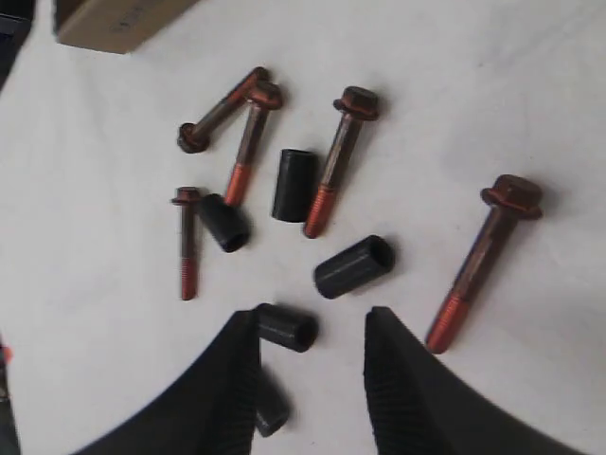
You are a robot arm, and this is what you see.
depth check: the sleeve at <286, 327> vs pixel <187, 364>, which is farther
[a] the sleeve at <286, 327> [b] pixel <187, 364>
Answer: b
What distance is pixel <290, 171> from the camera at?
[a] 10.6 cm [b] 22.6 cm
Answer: b
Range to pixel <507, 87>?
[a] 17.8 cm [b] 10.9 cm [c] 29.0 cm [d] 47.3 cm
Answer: a
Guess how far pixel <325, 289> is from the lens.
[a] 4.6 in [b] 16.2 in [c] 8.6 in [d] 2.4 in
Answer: c
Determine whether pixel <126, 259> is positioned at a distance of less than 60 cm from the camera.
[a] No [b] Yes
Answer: b
